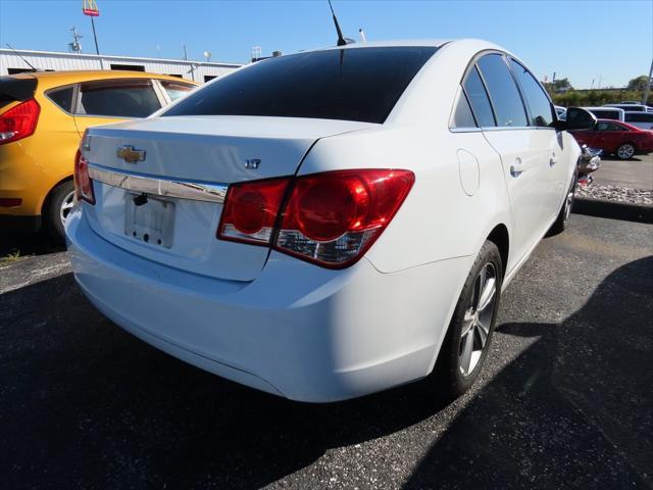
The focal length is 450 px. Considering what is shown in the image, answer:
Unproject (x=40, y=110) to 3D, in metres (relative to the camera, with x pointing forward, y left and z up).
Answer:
(3.67, 2.32, 1.09)

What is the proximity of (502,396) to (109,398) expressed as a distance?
1782mm

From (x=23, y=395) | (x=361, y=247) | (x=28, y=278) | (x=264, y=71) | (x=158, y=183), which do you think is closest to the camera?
(x=361, y=247)

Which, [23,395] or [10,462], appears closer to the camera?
[10,462]

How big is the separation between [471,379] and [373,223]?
3.65 ft

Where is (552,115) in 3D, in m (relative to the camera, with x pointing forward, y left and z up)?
(3.56, -1.78, 1.02)

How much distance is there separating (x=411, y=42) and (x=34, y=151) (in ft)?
10.0

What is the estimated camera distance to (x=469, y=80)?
2.09 metres

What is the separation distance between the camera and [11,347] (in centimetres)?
243

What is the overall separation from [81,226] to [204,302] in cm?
97

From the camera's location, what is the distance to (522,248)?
2.60 metres

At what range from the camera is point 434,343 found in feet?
5.27

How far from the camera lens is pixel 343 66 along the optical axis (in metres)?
2.17

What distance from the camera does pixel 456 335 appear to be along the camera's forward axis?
5.71 ft

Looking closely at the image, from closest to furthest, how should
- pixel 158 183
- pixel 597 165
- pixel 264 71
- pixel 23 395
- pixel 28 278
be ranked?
pixel 158 183 < pixel 23 395 < pixel 264 71 < pixel 28 278 < pixel 597 165

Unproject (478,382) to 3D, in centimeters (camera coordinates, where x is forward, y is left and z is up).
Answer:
(219, -73, -67)

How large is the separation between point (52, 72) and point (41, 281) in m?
2.04

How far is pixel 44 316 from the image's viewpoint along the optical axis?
2764 mm

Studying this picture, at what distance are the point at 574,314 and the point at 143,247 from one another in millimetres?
2616

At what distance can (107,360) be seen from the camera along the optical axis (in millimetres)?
2311

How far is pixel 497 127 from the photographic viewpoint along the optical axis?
7.38ft

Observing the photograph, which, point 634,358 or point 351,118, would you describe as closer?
point 351,118

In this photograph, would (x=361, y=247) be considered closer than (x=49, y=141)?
Yes
